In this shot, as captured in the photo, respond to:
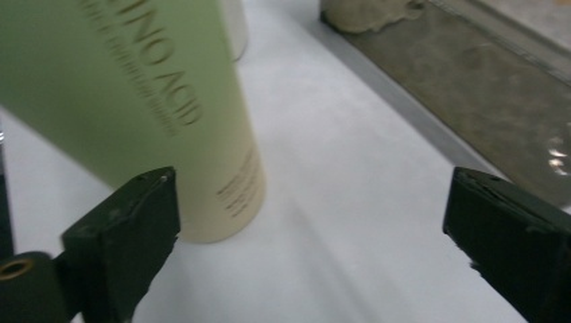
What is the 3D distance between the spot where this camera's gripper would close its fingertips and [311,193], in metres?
0.091

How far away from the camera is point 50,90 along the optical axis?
7.5 cm

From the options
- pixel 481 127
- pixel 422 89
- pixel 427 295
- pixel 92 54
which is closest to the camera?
pixel 92 54

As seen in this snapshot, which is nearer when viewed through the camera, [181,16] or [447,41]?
[181,16]

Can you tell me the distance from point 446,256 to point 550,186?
7.2 cm

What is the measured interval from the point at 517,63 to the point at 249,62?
0.202m

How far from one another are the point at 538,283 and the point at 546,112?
13.4cm

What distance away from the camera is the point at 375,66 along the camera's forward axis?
25.7 cm

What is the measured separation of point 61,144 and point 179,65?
0.154 ft

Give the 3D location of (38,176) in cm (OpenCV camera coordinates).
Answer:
(-19.1, 1.2, 22.5)

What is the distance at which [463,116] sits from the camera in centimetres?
19.9

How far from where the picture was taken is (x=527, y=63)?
14.8cm

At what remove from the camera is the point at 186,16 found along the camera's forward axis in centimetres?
8.3

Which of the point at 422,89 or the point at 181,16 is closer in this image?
the point at 181,16

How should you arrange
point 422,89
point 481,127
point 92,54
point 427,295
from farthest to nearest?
point 422,89, point 481,127, point 427,295, point 92,54

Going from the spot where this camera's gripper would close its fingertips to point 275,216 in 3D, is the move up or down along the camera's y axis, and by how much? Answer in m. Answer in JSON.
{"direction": "down", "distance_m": 0.028}

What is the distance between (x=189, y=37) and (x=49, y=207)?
200 millimetres

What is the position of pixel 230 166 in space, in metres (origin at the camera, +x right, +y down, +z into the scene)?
(-0.025, 0.002, 0.139)

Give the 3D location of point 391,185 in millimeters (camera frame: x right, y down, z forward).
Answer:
(73, 16, 201)

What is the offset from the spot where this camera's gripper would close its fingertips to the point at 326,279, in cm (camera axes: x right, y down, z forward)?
(1.6, 6.1, 6.1)

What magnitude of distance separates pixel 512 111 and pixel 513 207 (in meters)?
0.135

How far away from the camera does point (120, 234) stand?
0.061 meters

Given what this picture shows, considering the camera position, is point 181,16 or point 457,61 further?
point 457,61

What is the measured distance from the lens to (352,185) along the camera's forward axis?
0.665 feet

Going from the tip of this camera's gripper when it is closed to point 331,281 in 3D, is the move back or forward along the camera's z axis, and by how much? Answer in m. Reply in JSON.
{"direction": "forward", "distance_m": 0.060}

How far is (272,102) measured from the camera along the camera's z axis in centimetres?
24.6

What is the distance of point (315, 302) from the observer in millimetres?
167
